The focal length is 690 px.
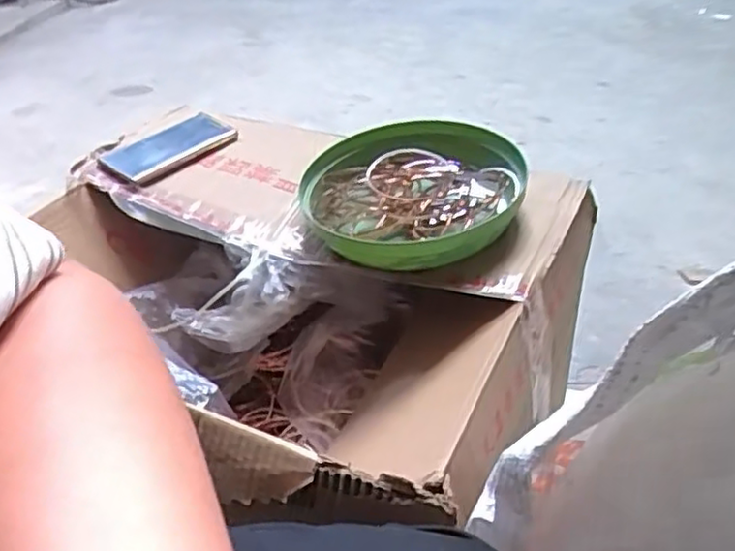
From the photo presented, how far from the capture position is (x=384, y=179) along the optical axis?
2.488ft

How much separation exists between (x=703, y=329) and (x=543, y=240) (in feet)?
1.159

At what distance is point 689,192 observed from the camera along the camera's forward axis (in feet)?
5.927

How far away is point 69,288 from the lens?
265mm

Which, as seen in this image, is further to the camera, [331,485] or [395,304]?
[395,304]

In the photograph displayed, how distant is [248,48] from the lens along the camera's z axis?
2.689 metres

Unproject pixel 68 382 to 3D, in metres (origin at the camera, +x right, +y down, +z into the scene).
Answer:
(-0.095, 0.034, 0.218)

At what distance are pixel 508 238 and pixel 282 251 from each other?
0.763 ft

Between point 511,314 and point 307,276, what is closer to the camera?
point 511,314

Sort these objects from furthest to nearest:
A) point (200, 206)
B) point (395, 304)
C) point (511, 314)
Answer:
point (395, 304) > point (200, 206) > point (511, 314)

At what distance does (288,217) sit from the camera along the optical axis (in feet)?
2.467

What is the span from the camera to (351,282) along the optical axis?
0.703 meters

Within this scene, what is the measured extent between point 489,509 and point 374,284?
1.001 ft

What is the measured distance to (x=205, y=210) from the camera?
772mm

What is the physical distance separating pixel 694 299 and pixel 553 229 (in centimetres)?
37.5

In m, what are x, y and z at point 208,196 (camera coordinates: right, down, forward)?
(-0.182, -0.091, 0.792)

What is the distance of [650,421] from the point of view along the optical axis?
1.278 feet

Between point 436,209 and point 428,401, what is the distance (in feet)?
0.719

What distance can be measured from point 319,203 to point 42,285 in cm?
51.7

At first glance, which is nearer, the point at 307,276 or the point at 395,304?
the point at 307,276

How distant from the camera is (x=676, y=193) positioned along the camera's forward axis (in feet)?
5.850

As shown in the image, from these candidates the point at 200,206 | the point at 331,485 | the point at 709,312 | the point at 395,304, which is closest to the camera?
the point at 709,312

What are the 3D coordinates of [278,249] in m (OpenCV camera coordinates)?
(-0.093, -0.027, 0.717)
